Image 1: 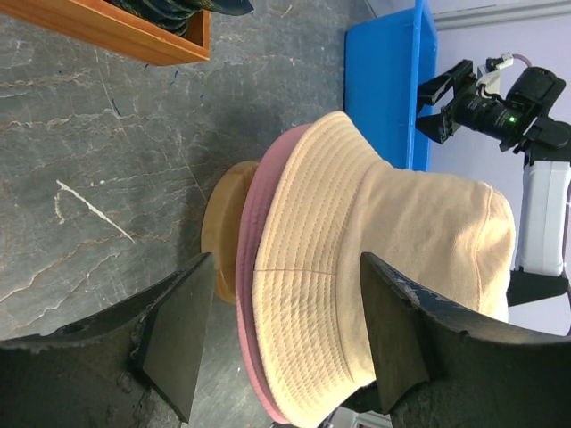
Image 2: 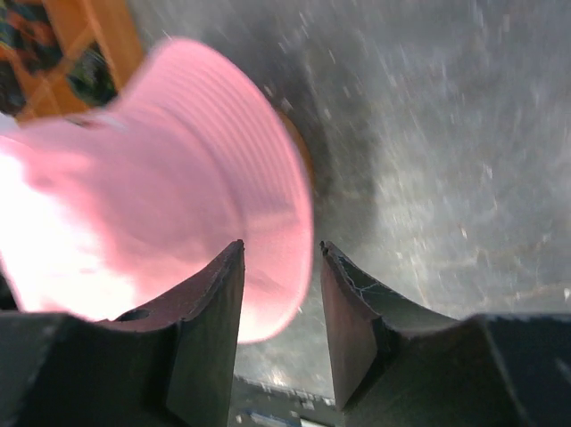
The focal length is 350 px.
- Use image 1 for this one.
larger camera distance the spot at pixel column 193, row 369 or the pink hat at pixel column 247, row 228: pink hat at pixel column 247, row 228
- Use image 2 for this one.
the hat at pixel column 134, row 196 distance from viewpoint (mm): 198
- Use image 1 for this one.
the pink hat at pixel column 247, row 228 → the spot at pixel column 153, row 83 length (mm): 126
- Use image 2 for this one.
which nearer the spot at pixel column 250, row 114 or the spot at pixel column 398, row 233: spot at pixel column 250, row 114
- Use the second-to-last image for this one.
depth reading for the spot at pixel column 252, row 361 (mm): 246
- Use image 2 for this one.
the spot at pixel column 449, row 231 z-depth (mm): 287
